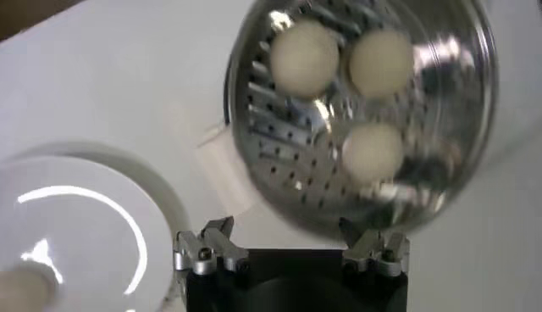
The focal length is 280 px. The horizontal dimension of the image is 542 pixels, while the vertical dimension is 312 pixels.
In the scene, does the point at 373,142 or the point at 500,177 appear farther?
the point at 500,177

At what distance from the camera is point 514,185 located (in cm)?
62.7

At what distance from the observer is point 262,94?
0.32 meters

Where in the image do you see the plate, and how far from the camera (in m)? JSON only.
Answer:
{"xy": [84, 246], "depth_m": 0.432}

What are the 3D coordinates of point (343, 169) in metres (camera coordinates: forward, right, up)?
(0.354, 0.088, -0.016)

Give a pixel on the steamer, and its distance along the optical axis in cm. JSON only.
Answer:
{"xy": [279, 127], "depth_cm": 32.9}

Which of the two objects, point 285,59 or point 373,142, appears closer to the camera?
point 285,59

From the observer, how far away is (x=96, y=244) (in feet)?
1.43

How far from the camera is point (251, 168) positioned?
270 mm

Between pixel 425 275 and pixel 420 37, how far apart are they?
505 mm

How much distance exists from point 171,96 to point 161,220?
0.649ft

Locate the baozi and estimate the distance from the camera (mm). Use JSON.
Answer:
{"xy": [372, 152], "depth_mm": 321}

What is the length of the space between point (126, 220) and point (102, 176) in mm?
80

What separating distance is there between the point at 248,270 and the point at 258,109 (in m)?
0.21

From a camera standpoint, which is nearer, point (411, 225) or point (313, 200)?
point (411, 225)

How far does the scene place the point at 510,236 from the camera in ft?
2.13

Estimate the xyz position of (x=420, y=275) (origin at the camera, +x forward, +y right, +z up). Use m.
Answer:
(0.601, 0.320, -0.259)

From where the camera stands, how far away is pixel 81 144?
41.3 centimetres

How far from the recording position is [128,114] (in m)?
0.42

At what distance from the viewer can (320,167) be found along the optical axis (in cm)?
34.9
